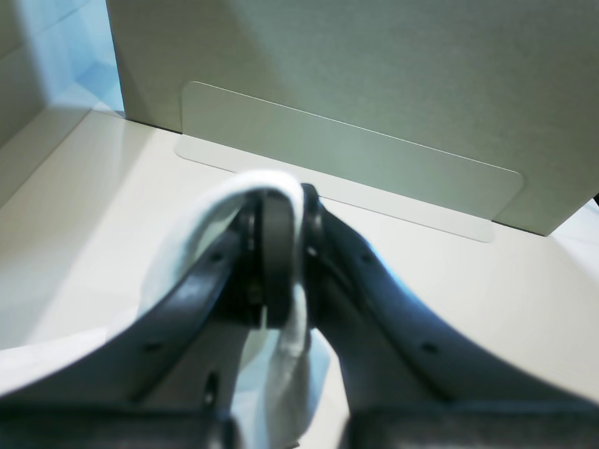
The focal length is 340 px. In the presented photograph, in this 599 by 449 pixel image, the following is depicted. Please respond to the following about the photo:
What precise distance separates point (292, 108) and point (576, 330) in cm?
51.3

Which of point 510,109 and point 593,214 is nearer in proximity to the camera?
point 510,109

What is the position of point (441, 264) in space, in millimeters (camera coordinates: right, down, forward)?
(210, 59, 497)

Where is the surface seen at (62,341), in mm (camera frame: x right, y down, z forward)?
(-216, 107, 318)

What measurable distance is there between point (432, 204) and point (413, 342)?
55.6cm

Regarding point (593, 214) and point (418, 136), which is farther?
point (593, 214)

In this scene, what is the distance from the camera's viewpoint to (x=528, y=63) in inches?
15.24

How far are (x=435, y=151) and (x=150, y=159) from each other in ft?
1.335

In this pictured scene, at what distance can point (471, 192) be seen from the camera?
1.765ft

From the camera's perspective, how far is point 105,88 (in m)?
0.564

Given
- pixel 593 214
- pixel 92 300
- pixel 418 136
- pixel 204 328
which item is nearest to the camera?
pixel 204 328

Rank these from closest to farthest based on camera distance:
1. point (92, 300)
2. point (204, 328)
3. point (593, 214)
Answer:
point (204, 328) < point (92, 300) < point (593, 214)

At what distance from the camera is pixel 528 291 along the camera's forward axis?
0.505m

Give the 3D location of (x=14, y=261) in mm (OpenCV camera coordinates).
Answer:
(-289, 38, 353)

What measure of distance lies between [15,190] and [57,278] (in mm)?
136

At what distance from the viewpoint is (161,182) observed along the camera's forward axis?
1.532 ft

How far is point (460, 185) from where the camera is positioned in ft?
1.742

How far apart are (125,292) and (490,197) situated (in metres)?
0.532

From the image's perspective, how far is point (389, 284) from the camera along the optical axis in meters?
0.072

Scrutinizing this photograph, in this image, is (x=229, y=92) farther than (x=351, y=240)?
Yes

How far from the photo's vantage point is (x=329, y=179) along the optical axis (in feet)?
1.799

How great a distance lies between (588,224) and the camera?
26.28 inches

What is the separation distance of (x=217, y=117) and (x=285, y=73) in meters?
0.127
